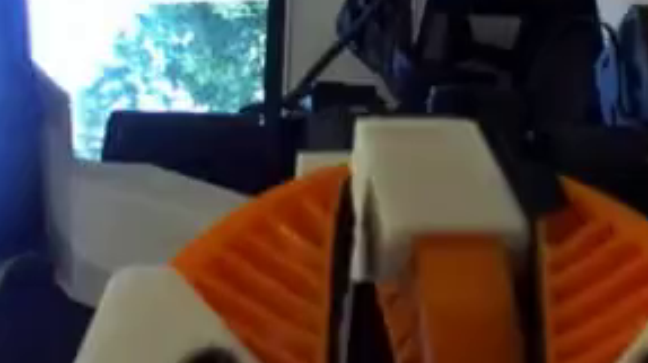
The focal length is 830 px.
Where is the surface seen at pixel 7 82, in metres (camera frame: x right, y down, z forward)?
(-0.101, -0.032, 0.279)

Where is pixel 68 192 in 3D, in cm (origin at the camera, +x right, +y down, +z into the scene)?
(-8.8, 0.4, 30.2)

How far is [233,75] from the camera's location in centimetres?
280.2

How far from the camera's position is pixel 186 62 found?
281.1 cm

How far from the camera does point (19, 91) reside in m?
0.282

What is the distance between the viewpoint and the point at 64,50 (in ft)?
9.196

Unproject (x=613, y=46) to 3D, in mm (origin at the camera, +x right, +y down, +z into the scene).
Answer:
(170, -80, 469)

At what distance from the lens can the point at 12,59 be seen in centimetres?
27.8

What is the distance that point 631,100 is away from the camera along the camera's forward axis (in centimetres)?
44.5

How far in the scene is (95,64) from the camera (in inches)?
110.04

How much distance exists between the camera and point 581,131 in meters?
0.419

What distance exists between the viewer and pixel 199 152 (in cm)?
35.0
